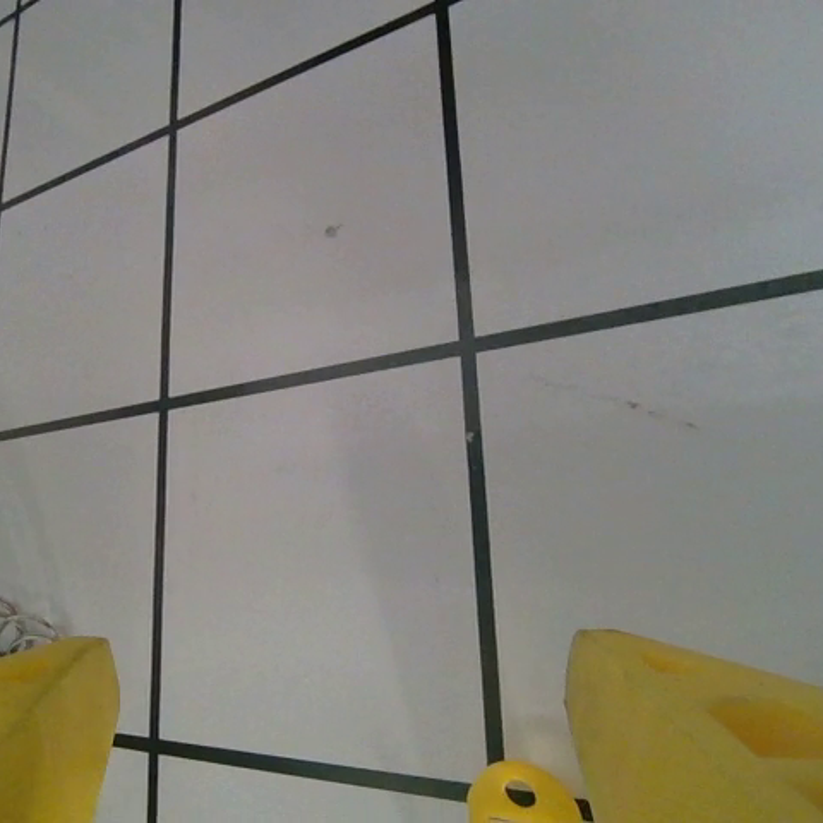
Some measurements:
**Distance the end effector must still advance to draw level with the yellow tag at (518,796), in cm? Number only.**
1.8

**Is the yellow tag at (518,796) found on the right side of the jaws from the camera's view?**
yes

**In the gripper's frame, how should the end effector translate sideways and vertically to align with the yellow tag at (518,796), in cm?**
right: 3.6, down: 5.5

